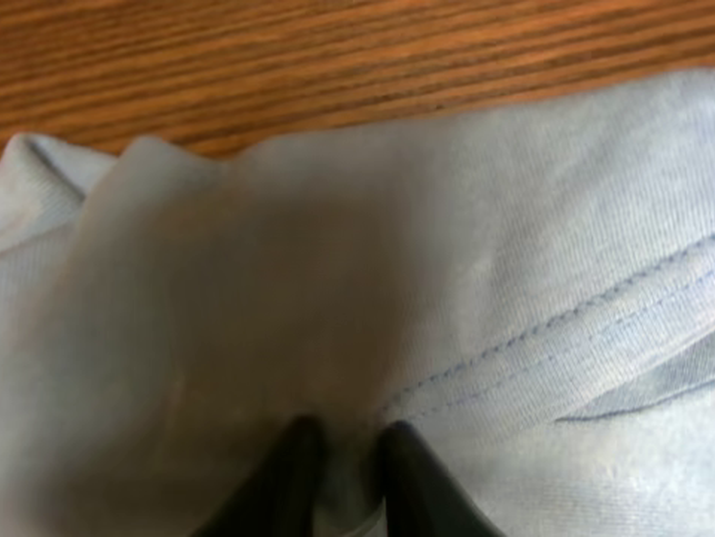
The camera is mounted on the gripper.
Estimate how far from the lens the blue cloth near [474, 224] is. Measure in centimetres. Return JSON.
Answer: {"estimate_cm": 9.2}
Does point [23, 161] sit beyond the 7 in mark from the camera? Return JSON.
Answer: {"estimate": false}
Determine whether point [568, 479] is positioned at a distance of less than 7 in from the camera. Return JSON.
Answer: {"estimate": true}
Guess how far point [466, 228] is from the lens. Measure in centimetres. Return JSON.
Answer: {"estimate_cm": 9.2}
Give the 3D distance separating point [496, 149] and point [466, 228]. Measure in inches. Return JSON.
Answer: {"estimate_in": 0.6}
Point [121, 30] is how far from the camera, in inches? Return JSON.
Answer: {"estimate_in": 4.0}
